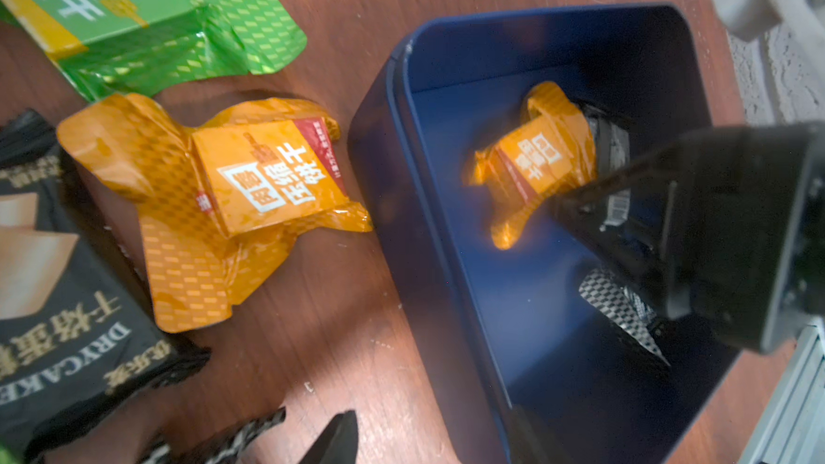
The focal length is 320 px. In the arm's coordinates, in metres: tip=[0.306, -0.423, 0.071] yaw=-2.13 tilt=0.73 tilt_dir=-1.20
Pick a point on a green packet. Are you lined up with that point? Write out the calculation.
Green packet: pixel (140, 21)
Spot straight below the gripper: (381, 373)
Gap right in the image ≈ -0.084 m
Gap up in the image ≈ 0.113 m
Image right, in the arm's axes = (cos(yaw), sin(yaw)) = (cos(-2.13), sin(-2.13)) = (-0.531, -0.848)
Image up, in the arm's axes = (-sin(yaw), cos(yaw)) = (0.848, -0.531)
Move = gap right × image right + gap up × image up = -0.084 × (-0.531, -0.848) + 0.113 × (0.848, -0.531) = (0.140, 0.011) m
Goal = tip + move = (0.306, -0.423) + (0.140, 0.011) = (0.446, -0.412) m
Distance to move = √(0.140² + 0.011²) = 0.140 m
Lined up (within 0.02 m)? 0.140 ≥ 0.02, so no
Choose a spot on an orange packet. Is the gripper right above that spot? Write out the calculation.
Orange packet: pixel (538, 162)
Spot straight below the gripper: (381, 373)
Gap right in the image ≈ 0.079 m
Gap up in the image ≈ 0.097 m
Image right, in the arm's axes = (cos(yaw), sin(yaw)) = (cos(-2.13), sin(-2.13)) = (-0.531, -0.848)
Image up, in the arm's axes = (-sin(yaw), cos(yaw)) = (0.848, -0.531)
Move = gap right × image right + gap up × image up = 0.079 × (-0.531, -0.848) + 0.097 × (0.848, -0.531) = (0.040, -0.118) m
Goal = tip + move = (0.306, -0.423) + (0.040, -0.118) = (0.346, -0.541) m
Distance to move = √(0.040² + (-0.118)²) = 0.125 m
Lined up (within 0.02 m)? 0.125 ≥ 0.02, so no
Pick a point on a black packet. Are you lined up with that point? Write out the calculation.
Black packet: pixel (78, 354)
Spot straight below the gripper: (381, 373)
Gap right in the image ≈ -0.092 m
Gap up in the image ≈ 0.021 m
Image right, in the arm's axes = (cos(yaw), sin(yaw)) = (cos(-2.13), sin(-2.13)) = (-0.531, -0.848)
Image up, in the arm's axes = (-sin(yaw), cos(yaw)) = (0.848, -0.531)
Move = gap right × image right + gap up × image up = -0.092 × (-0.531, -0.848) + 0.021 × (0.848, -0.531) = (0.067, 0.067) m
Goal = tip + move = (0.306, -0.423) + (0.067, 0.067) = (0.373, -0.356) m
Distance to move = √(0.067² + 0.067²) = 0.095 m
Lined up (within 0.02 m)? 0.095 ≥ 0.02, so no
